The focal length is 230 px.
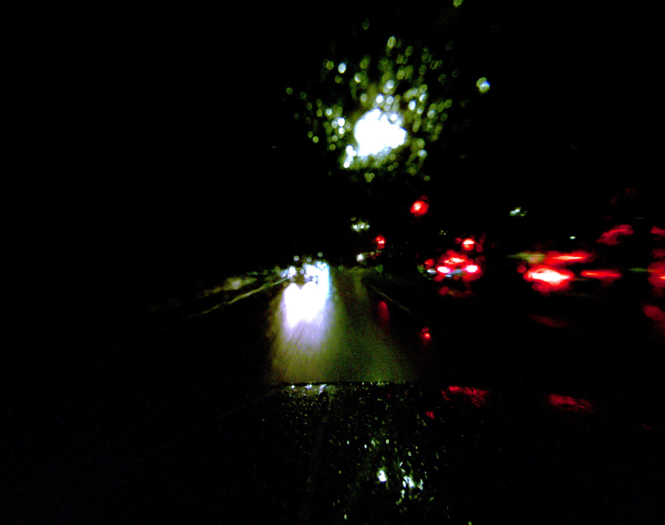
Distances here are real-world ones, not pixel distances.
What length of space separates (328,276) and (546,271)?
18.8 metres

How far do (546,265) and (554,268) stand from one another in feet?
0.63

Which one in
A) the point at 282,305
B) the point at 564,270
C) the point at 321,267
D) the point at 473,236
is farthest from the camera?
the point at 321,267

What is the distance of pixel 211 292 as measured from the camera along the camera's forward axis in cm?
1040

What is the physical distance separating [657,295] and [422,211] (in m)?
16.6

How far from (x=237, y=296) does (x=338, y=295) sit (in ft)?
15.8

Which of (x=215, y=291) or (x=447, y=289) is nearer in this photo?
(x=215, y=291)

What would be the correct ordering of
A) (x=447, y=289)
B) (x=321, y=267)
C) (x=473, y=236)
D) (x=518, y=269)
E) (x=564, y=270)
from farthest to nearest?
(x=321, y=267)
(x=473, y=236)
(x=447, y=289)
(x=518, y=269)
(x=564, y=270)

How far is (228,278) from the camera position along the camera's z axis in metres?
12.3

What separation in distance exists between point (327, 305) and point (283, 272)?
18.2 m

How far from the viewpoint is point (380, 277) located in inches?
716

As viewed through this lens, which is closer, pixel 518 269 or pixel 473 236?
pixel 518 269

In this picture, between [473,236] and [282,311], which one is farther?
[473,236]

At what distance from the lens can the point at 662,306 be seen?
20.3ft

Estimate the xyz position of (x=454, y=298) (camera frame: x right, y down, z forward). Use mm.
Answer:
(4698, 1290, 9074)

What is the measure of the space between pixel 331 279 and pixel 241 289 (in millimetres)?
8945

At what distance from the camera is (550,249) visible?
56510 millimetres

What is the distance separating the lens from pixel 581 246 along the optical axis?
50321mm

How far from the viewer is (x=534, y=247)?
60620 mm

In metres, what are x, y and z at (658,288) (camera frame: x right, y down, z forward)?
(8.70, 0.61, 6.26)

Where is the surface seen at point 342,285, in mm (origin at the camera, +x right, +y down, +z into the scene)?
(552, 1310, 15081)

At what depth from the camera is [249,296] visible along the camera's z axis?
12.1 m

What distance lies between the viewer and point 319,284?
56.2 ft
